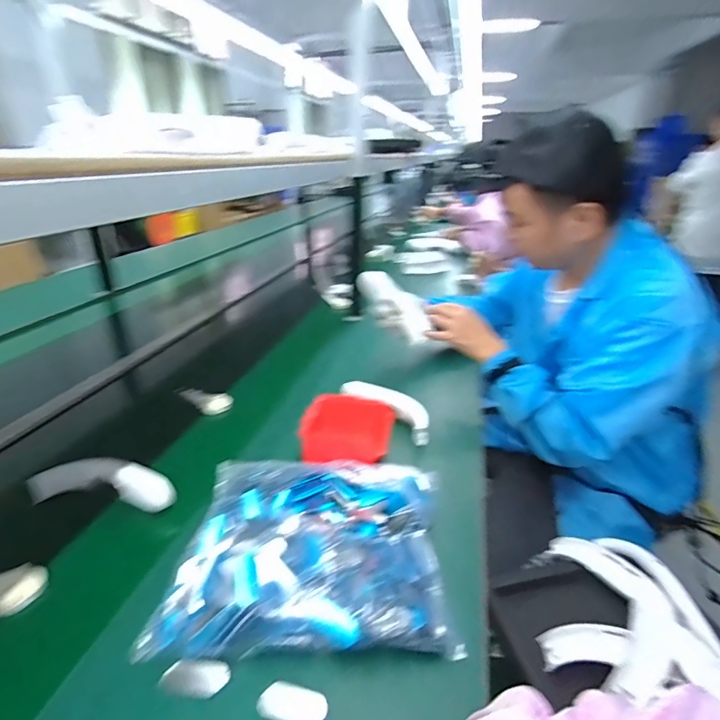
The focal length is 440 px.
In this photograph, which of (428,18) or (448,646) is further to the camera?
(428,18)

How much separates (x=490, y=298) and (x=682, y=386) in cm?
44.8

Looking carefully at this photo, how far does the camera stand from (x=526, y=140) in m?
0.710

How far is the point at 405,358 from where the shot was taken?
110.7cm

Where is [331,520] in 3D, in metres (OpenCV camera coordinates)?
(-0.037, 0.209, 0.569)

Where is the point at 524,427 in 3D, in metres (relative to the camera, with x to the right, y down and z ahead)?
(0.293, 0.120, 0.778)

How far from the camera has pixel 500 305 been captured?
3.418ft

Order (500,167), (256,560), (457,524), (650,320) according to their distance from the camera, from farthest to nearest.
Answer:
(500,167) → (650,320) → (457,524) → (256,560)

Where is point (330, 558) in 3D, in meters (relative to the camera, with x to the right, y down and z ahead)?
(-0.031, 0.214, 0.472)

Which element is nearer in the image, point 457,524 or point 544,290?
point 457,524

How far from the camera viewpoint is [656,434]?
30.08 inches

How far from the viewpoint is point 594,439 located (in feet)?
2.301

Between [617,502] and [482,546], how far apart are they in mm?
459

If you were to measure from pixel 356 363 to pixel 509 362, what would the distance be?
1.487 feet

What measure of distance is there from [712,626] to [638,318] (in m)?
0.423

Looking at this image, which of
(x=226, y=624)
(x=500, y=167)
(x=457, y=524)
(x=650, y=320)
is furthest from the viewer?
(x=500, y=167)

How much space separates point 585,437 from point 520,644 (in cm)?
32.2

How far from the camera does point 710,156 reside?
2.185m

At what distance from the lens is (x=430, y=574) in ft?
1.622

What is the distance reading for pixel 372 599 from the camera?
443 mm

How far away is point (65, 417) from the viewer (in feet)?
5.345

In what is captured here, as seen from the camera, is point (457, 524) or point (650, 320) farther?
point (650, 320)

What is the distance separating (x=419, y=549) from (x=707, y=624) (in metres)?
0.405
